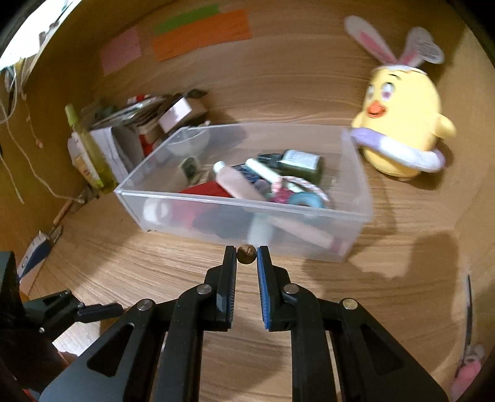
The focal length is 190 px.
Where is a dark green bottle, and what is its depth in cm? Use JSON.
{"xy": [298, 164], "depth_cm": 22.8}
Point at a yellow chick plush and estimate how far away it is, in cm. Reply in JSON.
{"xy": [396, 119], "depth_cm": 16.5}
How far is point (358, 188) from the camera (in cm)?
14.6
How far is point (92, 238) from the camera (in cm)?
25.2
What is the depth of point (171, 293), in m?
0.17
